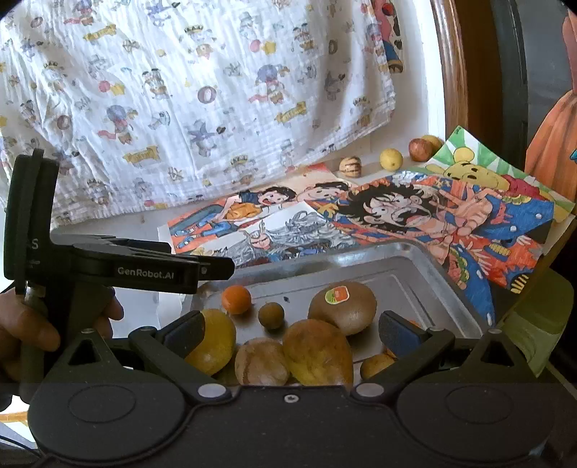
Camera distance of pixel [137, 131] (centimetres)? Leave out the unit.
42.2
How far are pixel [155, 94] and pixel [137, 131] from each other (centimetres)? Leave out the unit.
8.0
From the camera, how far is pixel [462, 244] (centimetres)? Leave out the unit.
32.6
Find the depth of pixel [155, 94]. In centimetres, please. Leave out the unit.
39.9
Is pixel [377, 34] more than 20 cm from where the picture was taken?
Yes.
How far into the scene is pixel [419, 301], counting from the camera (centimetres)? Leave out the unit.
26.5
